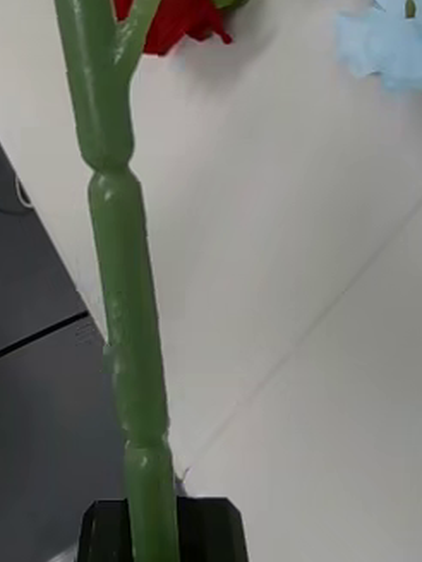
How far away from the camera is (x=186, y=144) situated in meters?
0.40

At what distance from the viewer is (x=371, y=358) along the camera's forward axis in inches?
12.62

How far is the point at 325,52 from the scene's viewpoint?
0.32 m

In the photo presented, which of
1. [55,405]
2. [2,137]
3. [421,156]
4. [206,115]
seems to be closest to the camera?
[421,156]

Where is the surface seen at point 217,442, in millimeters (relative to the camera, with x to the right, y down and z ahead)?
(2, 89, 395)

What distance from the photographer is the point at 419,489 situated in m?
0.31

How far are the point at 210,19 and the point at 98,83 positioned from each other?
11.74 inches

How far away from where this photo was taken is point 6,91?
551 millimetres

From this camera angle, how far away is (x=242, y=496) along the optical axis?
384mm

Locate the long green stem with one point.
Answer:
(100, 148)

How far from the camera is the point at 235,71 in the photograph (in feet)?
1.20

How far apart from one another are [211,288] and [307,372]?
75 mm

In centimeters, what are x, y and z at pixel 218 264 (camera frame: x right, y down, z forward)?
(0.4, -1.0, 38.5)

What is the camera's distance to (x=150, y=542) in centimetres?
9.2

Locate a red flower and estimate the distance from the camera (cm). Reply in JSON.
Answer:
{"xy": [192, 14], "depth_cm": 33.8}

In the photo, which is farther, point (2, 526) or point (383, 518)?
point (2, 526)

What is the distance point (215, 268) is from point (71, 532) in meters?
1.66

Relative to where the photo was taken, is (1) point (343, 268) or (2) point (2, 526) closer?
(1) point (343, 268)

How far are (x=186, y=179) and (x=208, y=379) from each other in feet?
0.38
